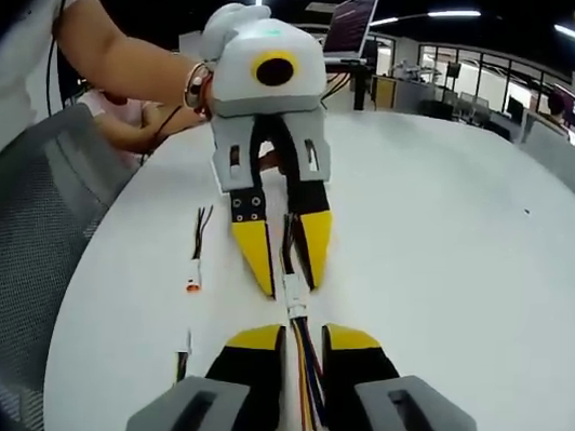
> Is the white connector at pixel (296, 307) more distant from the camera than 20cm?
no
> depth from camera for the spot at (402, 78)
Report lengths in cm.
about 406.0cm
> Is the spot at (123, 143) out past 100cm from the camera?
no
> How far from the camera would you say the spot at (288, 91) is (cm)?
about 13.2cm
